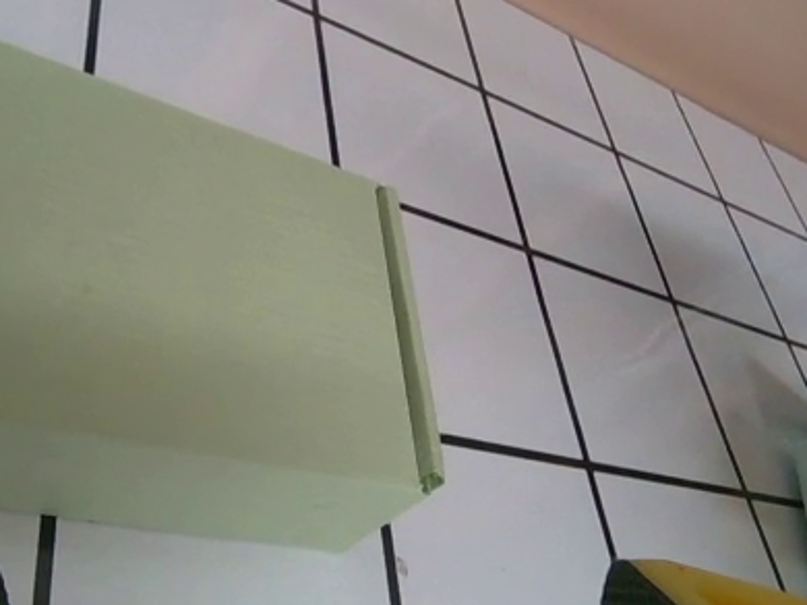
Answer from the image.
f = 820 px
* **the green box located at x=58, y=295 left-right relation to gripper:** left
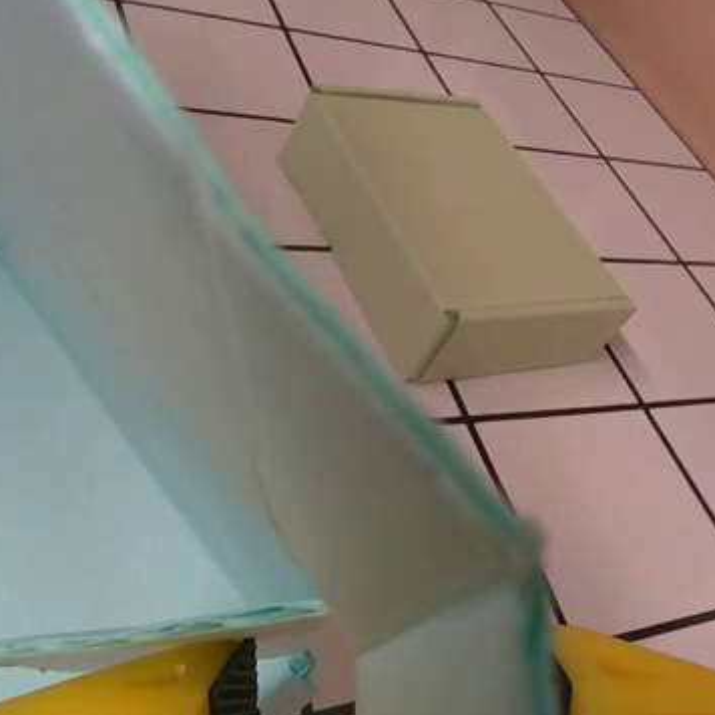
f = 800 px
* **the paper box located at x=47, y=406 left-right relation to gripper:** left
